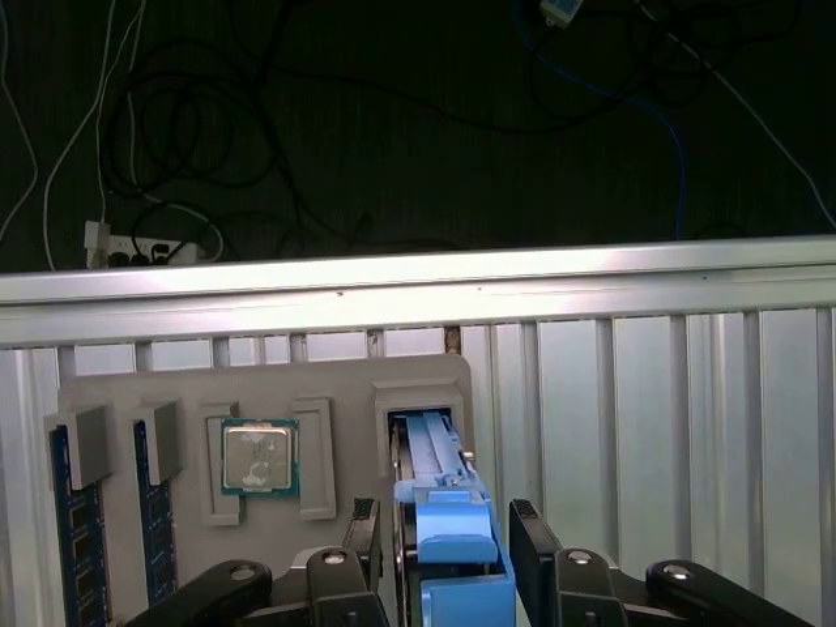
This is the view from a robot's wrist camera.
> For someone facing the camera, would it be right to tell them the processor chip seen at (259,457) is on their left compared to the disk?
No
> After a quarter turn to the left, which edge would the processor chip seen at (259,457) be closer to, the bottom or top?
Bottom
> If both were identical tools, which would look larger to this wrist camera, the processor chip seen at (259,457) or the disk?
The disk
> Pulled directly away from the camera, would the processor chip seen at (259,457) lead the way ahead of the disk?
Yes
